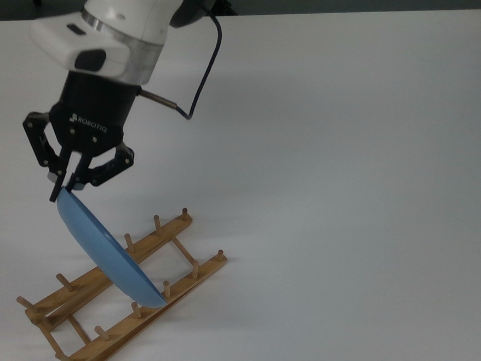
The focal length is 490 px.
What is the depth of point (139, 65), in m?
0.493
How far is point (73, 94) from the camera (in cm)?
51.0
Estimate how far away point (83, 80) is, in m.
0.499
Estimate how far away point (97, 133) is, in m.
0.549
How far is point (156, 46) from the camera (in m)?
0.493
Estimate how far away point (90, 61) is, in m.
0.458
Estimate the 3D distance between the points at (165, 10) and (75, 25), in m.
0.088
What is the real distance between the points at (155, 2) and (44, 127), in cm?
19.0
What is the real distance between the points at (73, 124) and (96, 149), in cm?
3.6
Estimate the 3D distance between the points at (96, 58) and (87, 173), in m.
0.160
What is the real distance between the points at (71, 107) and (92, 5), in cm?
10.5
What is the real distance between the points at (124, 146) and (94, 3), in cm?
16.2
